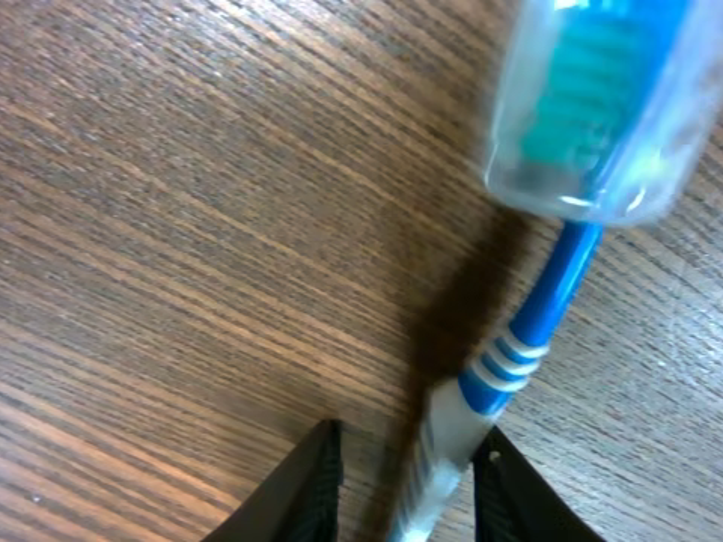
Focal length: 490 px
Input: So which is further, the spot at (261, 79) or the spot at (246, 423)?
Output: The spot at (246, 423)
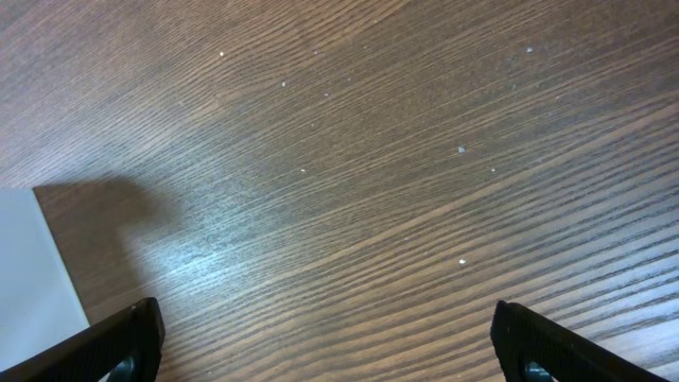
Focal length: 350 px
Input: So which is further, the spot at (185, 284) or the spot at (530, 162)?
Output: The spot at (185, 284)
